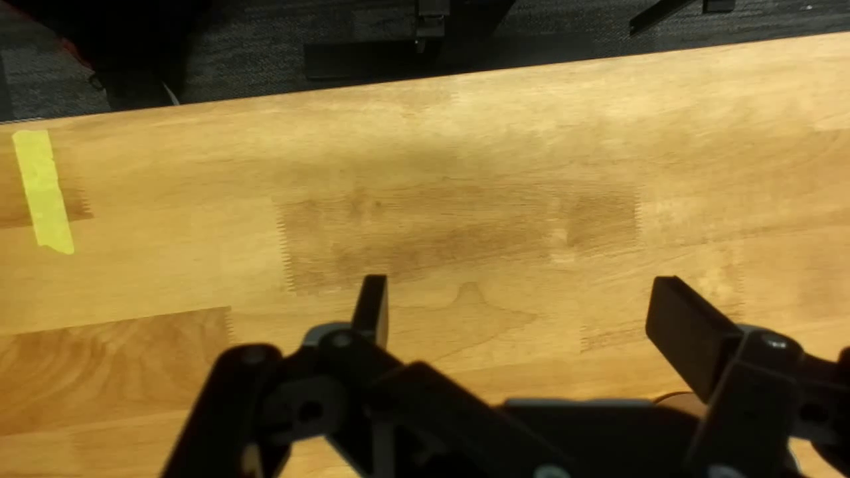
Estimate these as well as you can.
Let me know the length of the yellow tape strip. (Unit: mm) -> 88 millimeters
How wide is the yellow tape strip from the gripper's point of view? (Unit: mm) -> 25 millimeters
